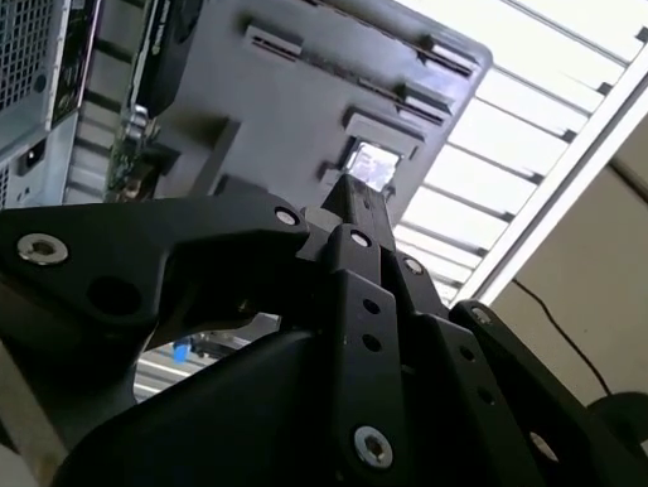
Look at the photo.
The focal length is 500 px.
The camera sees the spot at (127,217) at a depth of 8.6 cm.
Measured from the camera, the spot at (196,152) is 37.0 cm away.
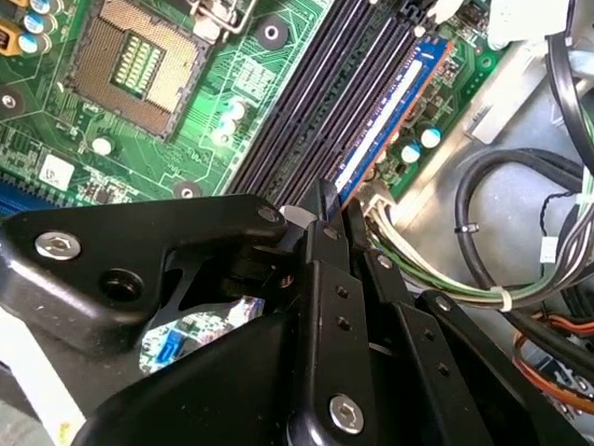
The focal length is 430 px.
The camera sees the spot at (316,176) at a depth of 17.8 cm.
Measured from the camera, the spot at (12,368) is 7.0 cm away.
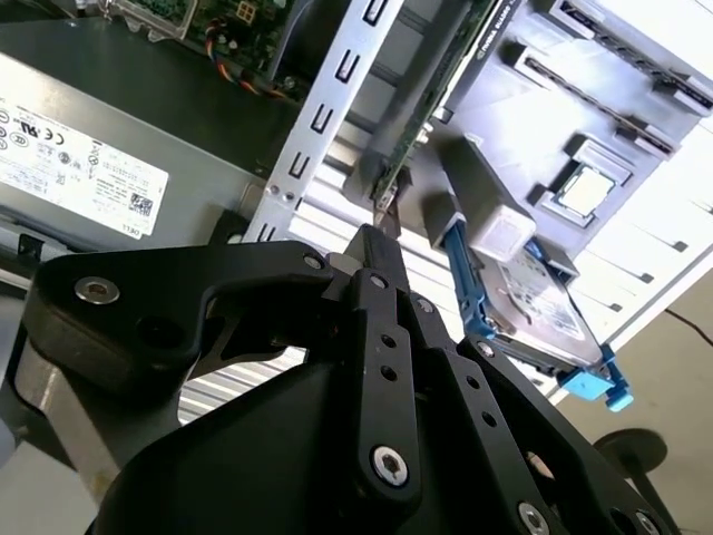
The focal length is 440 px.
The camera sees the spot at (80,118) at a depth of 19.2 cm.
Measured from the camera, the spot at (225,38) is 29.2 cm away.
